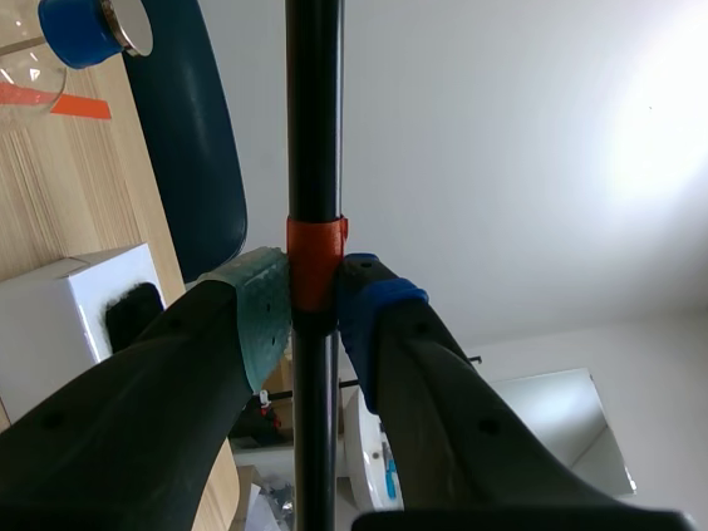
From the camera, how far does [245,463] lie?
2242 millimetres

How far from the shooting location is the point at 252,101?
4.498ft

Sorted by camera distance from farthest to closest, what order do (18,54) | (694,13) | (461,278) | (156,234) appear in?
(461,278) > (694,13) > (156,234) > (18,54)

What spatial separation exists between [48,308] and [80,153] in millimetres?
218

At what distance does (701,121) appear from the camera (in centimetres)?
150.0

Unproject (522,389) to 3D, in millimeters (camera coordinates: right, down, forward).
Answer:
(864, 636, 2512)

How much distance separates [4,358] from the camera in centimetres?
32.9

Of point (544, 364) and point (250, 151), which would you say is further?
point (544, 364)

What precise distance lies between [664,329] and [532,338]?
0.661 meters

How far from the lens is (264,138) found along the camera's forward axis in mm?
1475

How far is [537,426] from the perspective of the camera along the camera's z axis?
240.5 cm

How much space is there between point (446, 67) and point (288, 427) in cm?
186.4

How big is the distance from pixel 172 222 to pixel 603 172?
59.00 inches

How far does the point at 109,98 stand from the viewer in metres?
0.539

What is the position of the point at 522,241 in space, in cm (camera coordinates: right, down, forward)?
(66.7, -9.5, 193.4)

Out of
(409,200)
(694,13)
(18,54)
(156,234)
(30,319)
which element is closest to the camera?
(18,54)

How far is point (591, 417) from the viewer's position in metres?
2.368

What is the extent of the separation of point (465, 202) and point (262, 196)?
2.304 feet

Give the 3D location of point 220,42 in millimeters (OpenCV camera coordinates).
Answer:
(-339, -567, 1230)

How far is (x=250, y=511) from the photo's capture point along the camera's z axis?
1.992 m

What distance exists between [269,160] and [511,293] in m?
1.299

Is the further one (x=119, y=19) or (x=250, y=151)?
(x=250, y=151)
